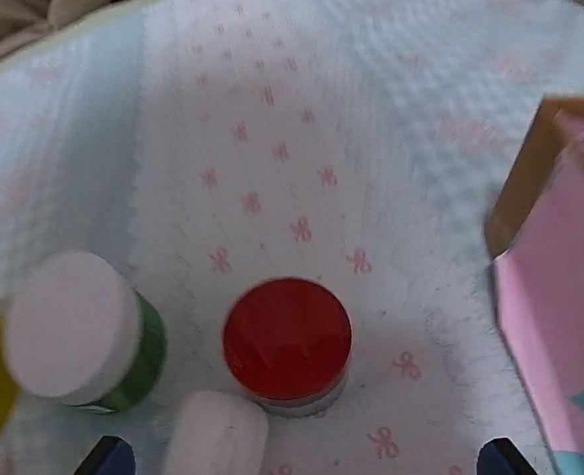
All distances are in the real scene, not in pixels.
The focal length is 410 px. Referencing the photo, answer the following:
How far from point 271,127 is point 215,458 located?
0.21 m

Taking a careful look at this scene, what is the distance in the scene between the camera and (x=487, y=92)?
0.28m

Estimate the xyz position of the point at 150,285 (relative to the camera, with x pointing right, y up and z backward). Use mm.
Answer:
(-77, -24, -213)

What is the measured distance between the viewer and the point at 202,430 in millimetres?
158

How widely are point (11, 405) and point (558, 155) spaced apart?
0.29 metres

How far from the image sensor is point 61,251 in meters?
0.23

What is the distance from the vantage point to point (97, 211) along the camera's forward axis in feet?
0.81

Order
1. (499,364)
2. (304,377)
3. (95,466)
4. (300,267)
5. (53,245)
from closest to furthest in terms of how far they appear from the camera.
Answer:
(95,466), (304,377), (499,364), (300,267), (53,245)

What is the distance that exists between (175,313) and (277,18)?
31.0 cm

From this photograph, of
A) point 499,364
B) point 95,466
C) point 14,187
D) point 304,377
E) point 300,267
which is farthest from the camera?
point 14,187

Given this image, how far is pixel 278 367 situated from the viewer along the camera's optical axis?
0.15 meters

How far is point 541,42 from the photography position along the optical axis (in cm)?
33.8

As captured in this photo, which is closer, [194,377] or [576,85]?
[194,377]

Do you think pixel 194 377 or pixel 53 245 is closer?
pixel 194 377

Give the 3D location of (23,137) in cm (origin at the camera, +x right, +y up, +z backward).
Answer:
(-24.7, 10.8, -31.4)

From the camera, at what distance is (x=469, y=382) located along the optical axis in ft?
0.55

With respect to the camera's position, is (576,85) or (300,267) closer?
(300,267)

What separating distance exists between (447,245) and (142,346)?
0.533ft

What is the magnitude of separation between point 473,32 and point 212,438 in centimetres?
40.8

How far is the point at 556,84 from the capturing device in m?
0.29

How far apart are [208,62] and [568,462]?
1.243ft

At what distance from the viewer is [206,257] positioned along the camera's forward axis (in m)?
0.22

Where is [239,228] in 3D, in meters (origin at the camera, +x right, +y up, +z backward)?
(-0.029, 0.005, -0.228)
